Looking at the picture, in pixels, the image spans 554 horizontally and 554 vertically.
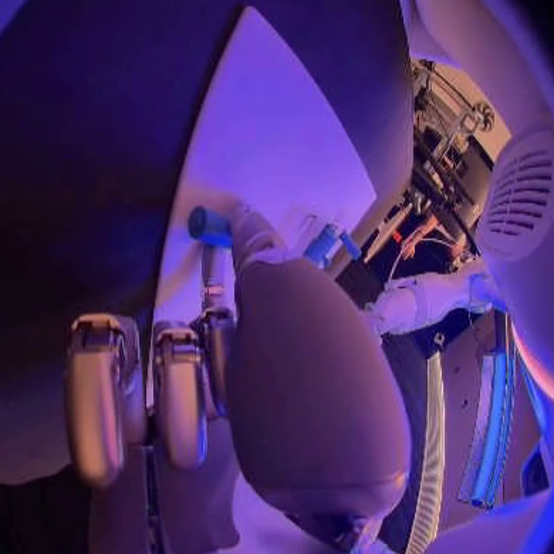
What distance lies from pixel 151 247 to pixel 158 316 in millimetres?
58

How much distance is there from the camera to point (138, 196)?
71mm

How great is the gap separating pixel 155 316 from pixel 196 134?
113mm

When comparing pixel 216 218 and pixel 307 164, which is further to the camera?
pixel 307 164

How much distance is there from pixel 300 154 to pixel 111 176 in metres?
0.118

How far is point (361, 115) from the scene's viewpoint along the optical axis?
150 millimetres

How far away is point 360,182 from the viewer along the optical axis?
24.9 centimetres

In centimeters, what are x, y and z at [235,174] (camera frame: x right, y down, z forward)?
(-2.3, -4.8, 10.3)

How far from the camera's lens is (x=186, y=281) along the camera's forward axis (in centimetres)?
13.0

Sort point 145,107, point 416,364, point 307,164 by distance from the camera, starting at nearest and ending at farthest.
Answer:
point 145,107
point 307,164
point 416,364

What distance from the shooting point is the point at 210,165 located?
0.288 ft

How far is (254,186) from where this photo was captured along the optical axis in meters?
0.121

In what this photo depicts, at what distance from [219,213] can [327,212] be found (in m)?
0.159

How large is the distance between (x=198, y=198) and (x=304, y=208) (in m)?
0.116

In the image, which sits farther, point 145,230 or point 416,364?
point 416,364

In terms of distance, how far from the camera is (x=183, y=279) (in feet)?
0.414

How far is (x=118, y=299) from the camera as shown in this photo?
93mm

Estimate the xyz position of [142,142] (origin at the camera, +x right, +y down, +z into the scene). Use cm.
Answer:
(-5.2, -4.6, 5.9)

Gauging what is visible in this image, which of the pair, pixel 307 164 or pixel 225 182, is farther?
pixel 307 164

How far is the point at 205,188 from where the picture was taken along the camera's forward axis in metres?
0.094

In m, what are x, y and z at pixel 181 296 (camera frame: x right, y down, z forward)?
(-0.074, 0.011, 0.135)

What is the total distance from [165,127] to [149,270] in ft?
0.230

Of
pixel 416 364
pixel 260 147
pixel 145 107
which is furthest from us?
pixel 416 364
